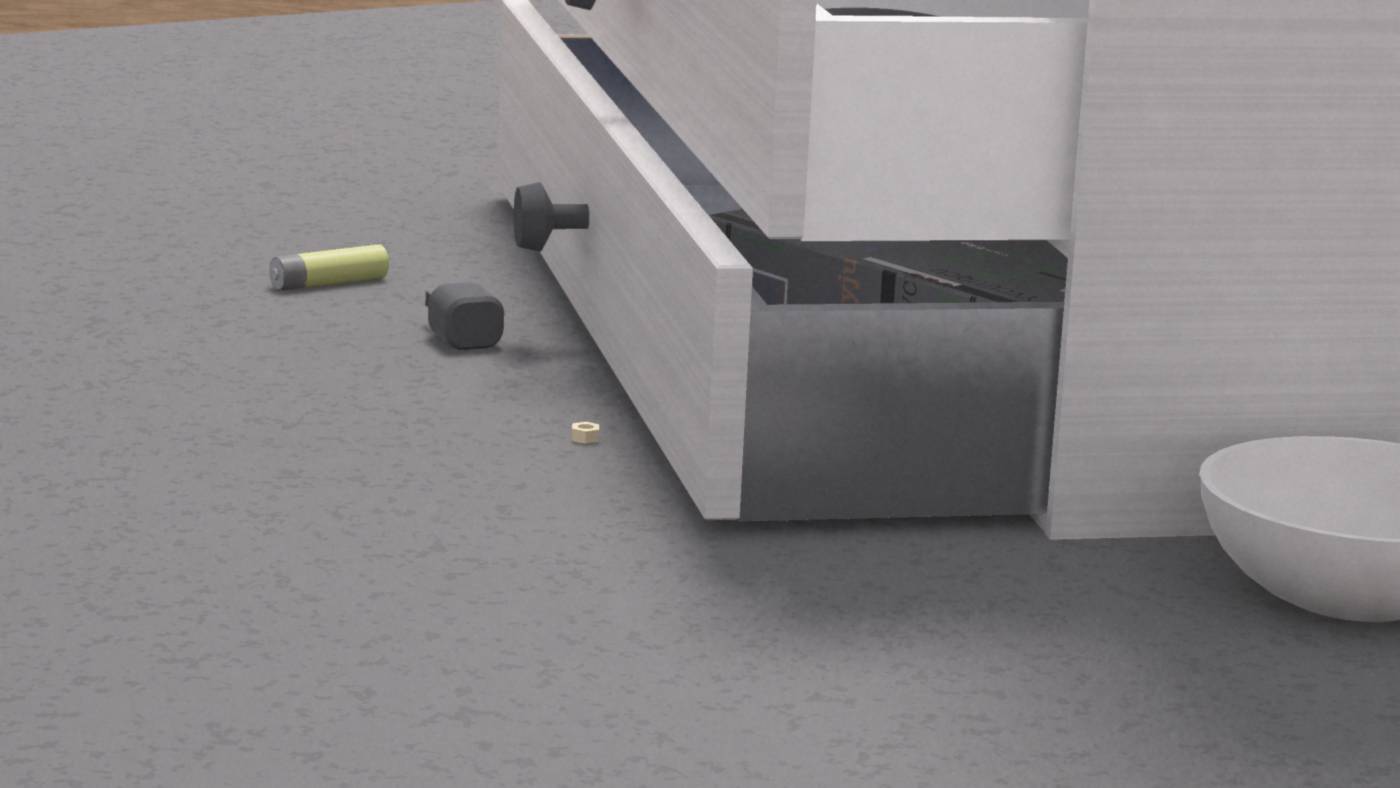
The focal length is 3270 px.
Tell me which of the battery near <328, 267> and the point at <437, 163> sits nearer to the lens.

The battery near <328, 267>

distance camera the nut near <585, 433>
Use centimetres.

119.1 centimetres

How much depth separates the point at <225, 776> from the point at <1047, 329>? Use centimetres.

20.8 centimetres

Could you estimate how far the charger near <465, 315> is from the camera? Use centimetres.

129.5 centimetres

I'm checking: the point at <1109, 462> further than 200 centimetres from the camera?

No

How far is the point at <1304, 326> from me, looking through this camera? Use centimetres.

111.2 centimetres

Less than 300 centimetres from the camera: is that where the point at <1056, 441> is?

Yes

How far from the charger near <465, 315> is the nut near <585, 433>? Use centimetres.

12.4 centimetres

